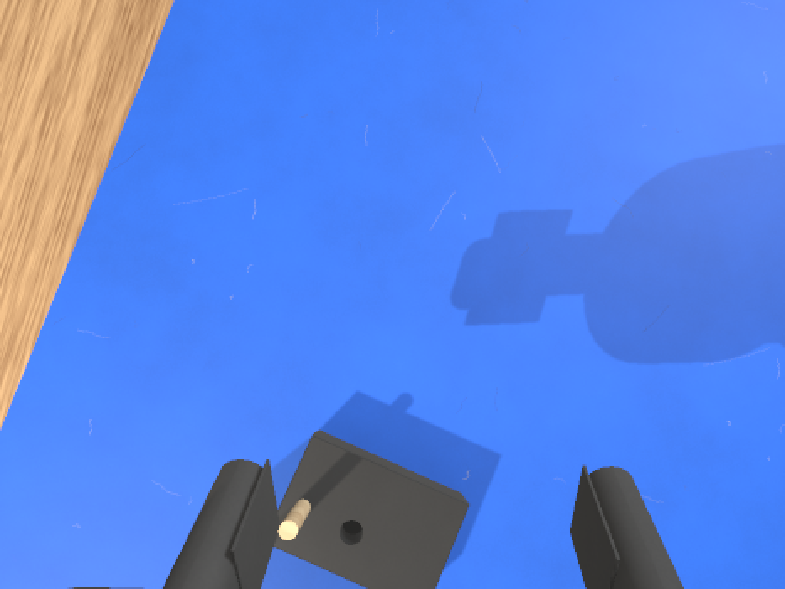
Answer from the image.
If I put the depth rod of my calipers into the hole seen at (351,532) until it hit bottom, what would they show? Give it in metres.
0.015
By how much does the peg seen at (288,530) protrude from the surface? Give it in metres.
0.034
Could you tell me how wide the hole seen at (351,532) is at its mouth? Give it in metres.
0.009
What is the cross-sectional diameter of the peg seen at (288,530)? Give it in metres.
0.006
